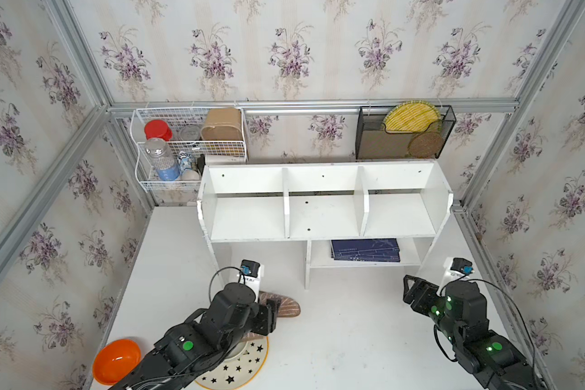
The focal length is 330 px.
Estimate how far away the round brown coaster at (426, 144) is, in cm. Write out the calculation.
Real size: about 10.3 cm
Edges: (408, 144), (443, 144)
Apparent size = 443 - 408 = 35 px
Distance from the camera = focal length * real size / apparent size = 330 * 10.3 / 35 = 97.1 cm
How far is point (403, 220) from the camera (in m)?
0.850
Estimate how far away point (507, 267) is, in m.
1.075
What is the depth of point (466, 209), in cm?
128.9
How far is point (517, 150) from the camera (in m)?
1.023
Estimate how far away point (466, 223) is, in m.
1.206
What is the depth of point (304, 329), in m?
0.913
